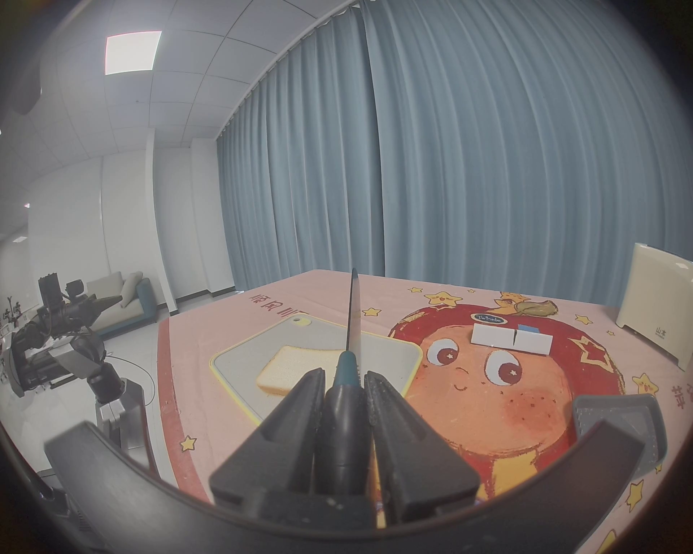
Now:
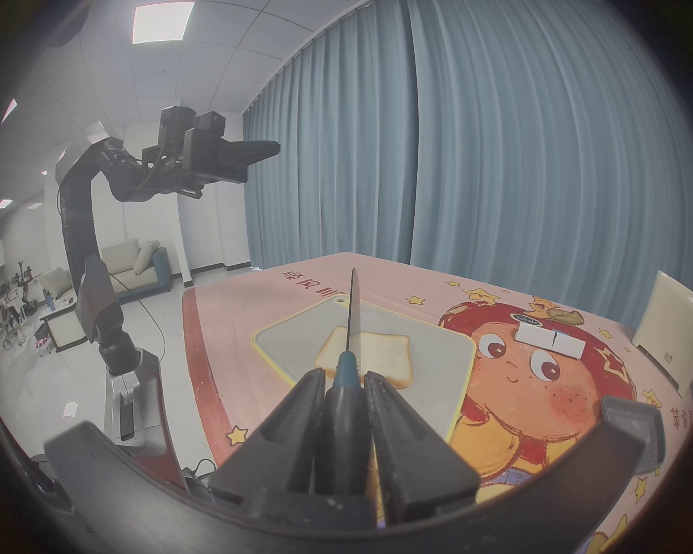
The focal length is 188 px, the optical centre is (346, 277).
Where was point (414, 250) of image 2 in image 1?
[388, 259]
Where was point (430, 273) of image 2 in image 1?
[393, 281]
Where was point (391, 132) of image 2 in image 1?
[354, 146]
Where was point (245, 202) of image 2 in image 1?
[225, 226]
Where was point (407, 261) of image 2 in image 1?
[381, 271]
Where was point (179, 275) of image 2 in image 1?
[164, 305]
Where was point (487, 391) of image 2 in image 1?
[427, 402]
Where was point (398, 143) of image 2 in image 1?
[361, 157]
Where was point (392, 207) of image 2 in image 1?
[362, 220]
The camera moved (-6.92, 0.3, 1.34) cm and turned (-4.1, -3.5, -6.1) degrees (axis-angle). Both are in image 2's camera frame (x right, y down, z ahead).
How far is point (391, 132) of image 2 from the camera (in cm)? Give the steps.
Same point in image 1: (354, 146)
Lens distortion: too large to triangulate
Depth ≈ 94.6 cm
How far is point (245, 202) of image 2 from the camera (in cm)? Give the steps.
Same point in image 1: (225, 226)
Lens distortion: too large to triangulate
Depth ≈ 278.3 cm
